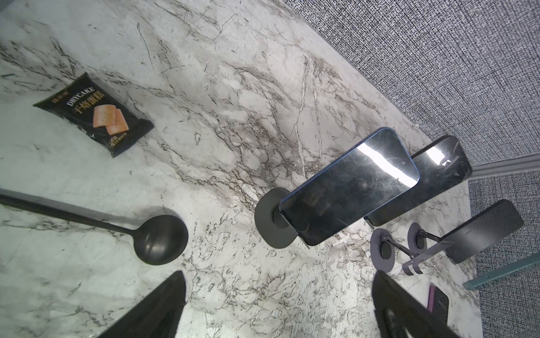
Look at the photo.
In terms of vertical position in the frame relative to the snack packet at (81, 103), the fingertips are further down.
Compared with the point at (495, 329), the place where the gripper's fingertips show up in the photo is higher.
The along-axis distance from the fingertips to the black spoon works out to 0.083 meters.
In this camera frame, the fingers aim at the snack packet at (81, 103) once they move up.
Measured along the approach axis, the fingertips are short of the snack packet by 0.129 meters.
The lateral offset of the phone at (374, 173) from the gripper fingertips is 0.102 meters to the right.
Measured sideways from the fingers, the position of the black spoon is 0.119 meters to the left.
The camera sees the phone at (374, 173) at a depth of 0.195 meters.
